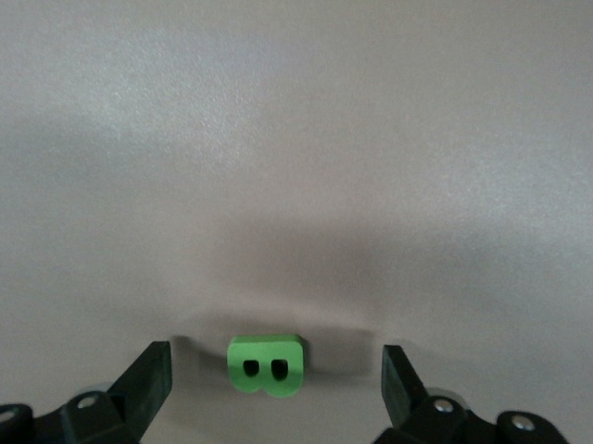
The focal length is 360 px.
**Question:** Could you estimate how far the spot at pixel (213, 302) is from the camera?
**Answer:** ~0.152 m

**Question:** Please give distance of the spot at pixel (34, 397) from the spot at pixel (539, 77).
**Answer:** ~0.252 m

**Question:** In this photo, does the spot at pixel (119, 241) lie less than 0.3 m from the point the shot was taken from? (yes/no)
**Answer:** Yes

